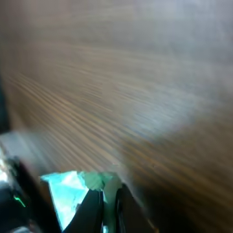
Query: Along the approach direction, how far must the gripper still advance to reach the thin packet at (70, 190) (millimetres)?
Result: 11mm from the fingertips.
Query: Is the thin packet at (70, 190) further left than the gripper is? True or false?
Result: true
